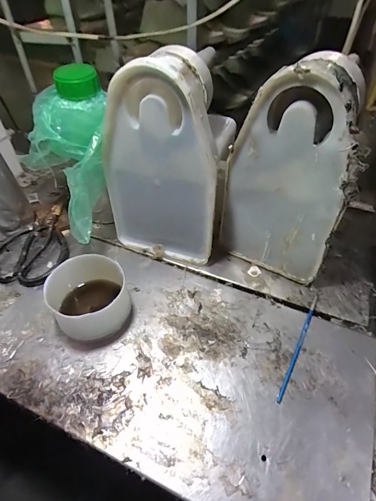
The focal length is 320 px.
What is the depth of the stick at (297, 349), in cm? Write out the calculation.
Edge pixels: (317, 295), (278, 403)
True span ≈ 13.6 cm
Span in pixels = √((317 − 278)² + (403 − 295)²) = 115 px
Depth = focal length × true span ÷ span in pixels = 320 × 13.6 ÷ 115 = 37.8 cm
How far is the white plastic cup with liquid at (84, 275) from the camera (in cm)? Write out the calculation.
Edge pixels: (43, 299), (131, 300)
True span ≈ 10.4 cm
Span in pixels = √((131 − 43)² + (300 − 299)²) = 88 px
Depth = focal length × true span ÷ span in pixels = 320 × 10.4 ÷ 88 = 37.8 cm
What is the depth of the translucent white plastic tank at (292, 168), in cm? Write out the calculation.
Edge pixels: (343, 54), (254, 263)
True span ≈ 27.6 cm
Span in pixels = √((343 − 254)² + (263 − 54)²) = 227 px
Depth = focal length × true span ÷ span in pixels = 320 × 27.6 ÷ 227 = 38.9 cm
